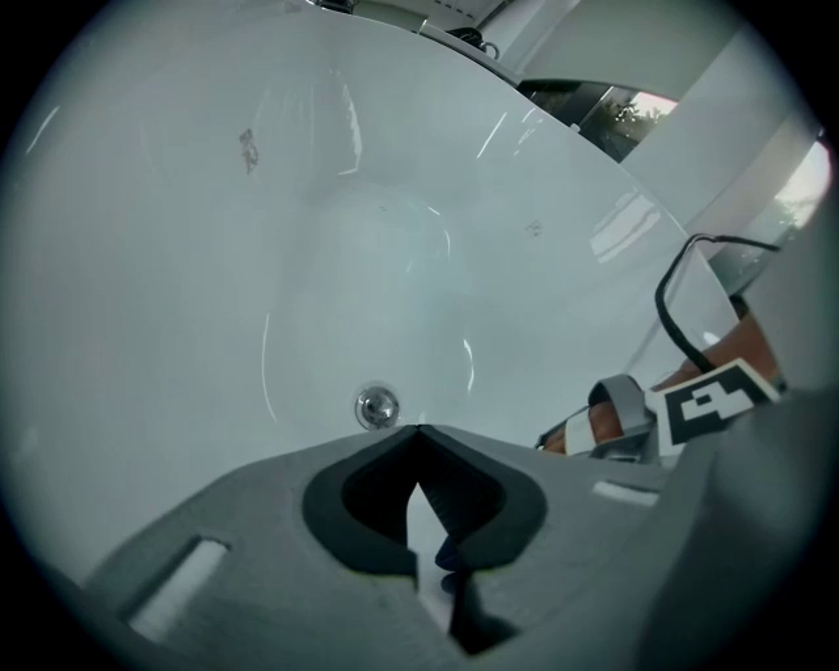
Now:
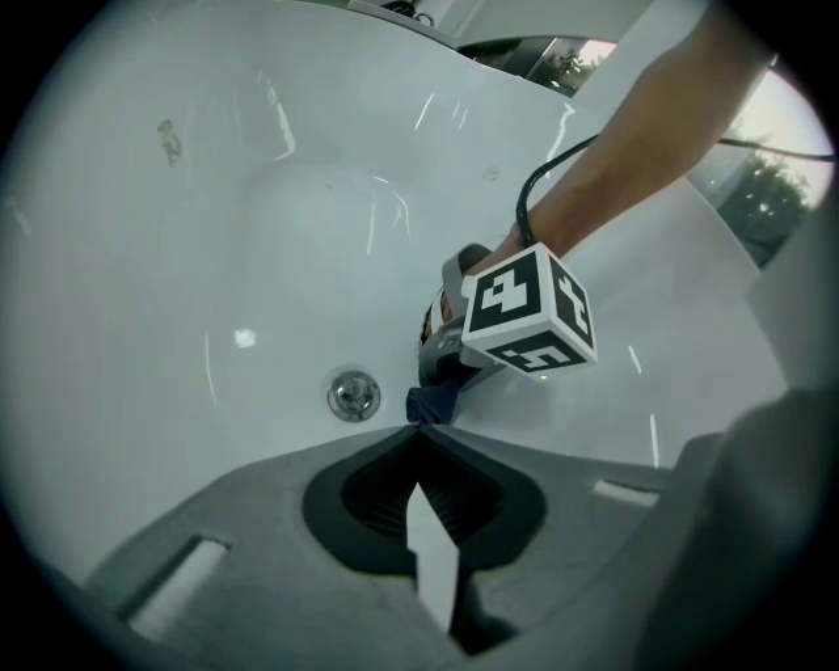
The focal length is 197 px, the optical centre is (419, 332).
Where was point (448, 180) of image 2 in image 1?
[494, 224]
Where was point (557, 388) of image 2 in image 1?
hidden
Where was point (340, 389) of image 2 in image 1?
[366, 401]
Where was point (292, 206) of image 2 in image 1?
[349, 223]
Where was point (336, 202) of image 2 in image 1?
[388, 225]
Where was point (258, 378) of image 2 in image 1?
[300, 375]
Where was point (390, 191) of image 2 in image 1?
[438, 222]
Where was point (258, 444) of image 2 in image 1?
[289, 431]
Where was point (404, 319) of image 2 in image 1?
[431, 348]
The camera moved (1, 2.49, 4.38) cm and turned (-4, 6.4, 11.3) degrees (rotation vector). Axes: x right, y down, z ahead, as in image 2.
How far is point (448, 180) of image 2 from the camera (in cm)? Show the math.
Same point in image 1: (494, 224)
Lens distortion: too large to triangulate
Depth by eye ≈ 38.3 cm
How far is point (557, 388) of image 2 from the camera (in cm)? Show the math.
Same point in image 1: hidden, so can't triangulate
Depth by eye ≈ 20.7 cm
